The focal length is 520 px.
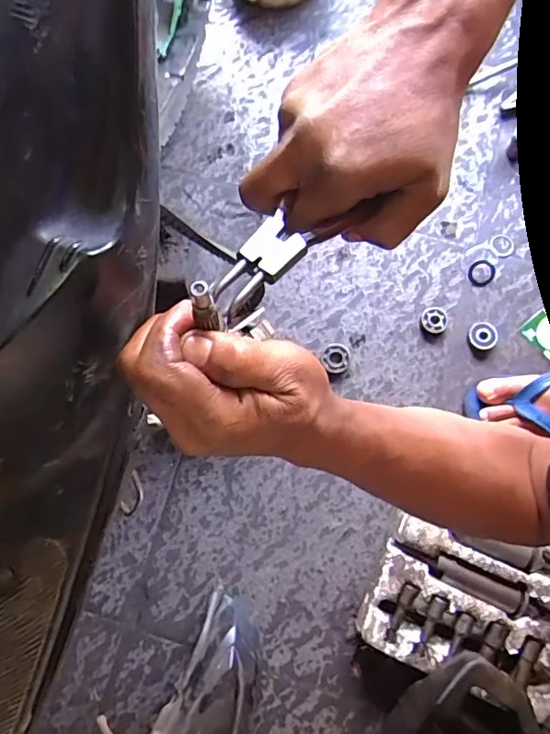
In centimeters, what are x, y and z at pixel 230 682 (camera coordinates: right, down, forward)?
(-4.5, 31.5, 52.1)

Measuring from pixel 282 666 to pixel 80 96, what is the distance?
61.4 centimetres

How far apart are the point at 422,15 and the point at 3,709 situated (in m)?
0.50

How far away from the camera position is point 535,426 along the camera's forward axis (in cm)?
62.4

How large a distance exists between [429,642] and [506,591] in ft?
0.34

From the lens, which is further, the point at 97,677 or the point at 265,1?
the point at 265,1

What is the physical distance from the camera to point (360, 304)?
71.0 cm

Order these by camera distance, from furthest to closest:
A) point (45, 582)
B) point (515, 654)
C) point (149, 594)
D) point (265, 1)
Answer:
point (265, 1), point (149, 594), point (515, 654), point (45, 582)

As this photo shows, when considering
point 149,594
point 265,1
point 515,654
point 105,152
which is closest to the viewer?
point 105,152

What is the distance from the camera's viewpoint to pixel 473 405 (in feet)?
2.17

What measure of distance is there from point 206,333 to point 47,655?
0.28 m

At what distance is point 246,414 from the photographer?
24.9 centimetres

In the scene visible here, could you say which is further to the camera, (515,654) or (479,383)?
(479,383)

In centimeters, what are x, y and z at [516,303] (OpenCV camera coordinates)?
(32.6, -8.6, 70.3)

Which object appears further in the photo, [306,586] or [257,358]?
[306,586]

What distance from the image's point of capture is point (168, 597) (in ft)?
2.06

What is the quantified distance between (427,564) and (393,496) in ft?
0.94

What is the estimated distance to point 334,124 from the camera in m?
0.25

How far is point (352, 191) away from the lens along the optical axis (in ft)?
0.85

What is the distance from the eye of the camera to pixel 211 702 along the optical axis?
0.51 m

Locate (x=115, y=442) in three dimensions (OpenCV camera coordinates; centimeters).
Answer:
(-10.1, 4.8, 32.9)

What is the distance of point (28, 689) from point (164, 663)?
0.915ft

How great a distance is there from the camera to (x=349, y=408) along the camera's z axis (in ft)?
1.02
